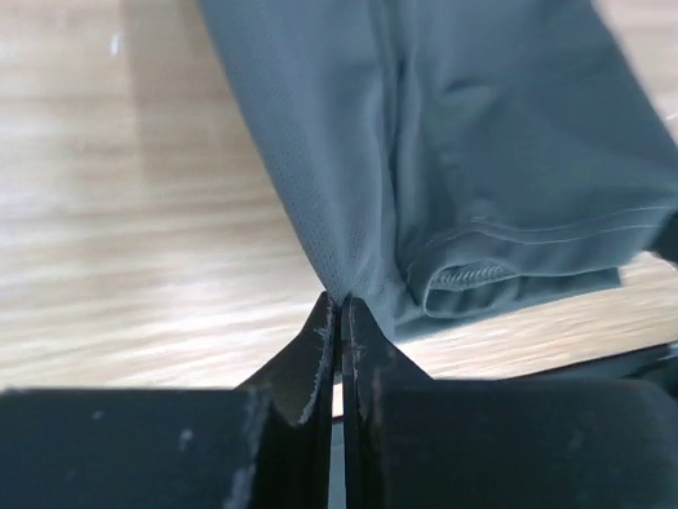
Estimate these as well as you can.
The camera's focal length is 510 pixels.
<question>depth of point <236, 41> relative to point <428, 417>, how much more
Report lengths in cm. Roughly is fine.</question>
<answer>around 18 cm</answer>
<question>camera to point <20, 105> distance pls
Report lengths in cm. Roughly is fine.</question>
<answer>around 21 cm</answer>
<question>Estimate the distance that separates point <611, 189> and point <23, 348>. Report lengths in cm. Roughly is fine.</question>
<answer>around 27 cm</answer>
<question>How far does point <211, 61> lie from the point of view of this shot? Report lengths in cm. Roughly is fine.</question>
<answer>around 22 cm</answer>
